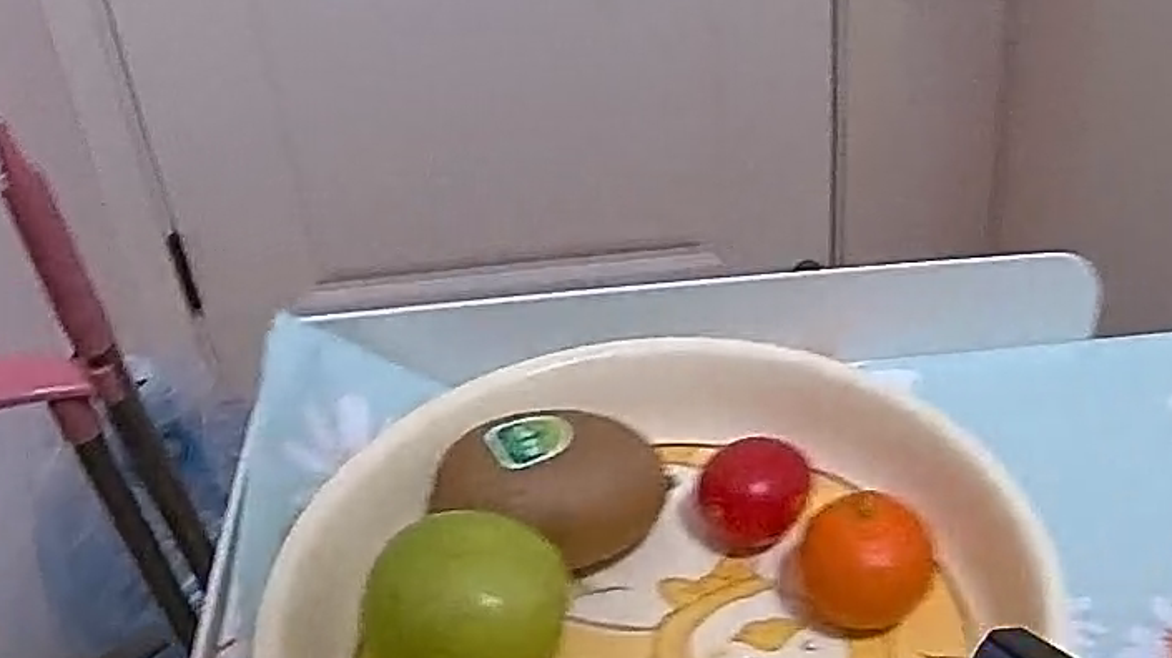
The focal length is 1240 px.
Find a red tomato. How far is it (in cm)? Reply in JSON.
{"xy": [755, 486], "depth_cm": 33.4}
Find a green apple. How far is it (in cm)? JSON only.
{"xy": [469, 597], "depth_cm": 28.2}
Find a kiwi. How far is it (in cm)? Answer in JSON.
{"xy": [579, 477], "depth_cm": 32.8}
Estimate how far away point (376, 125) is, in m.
1.32
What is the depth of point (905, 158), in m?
1.36
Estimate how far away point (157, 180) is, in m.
1.34
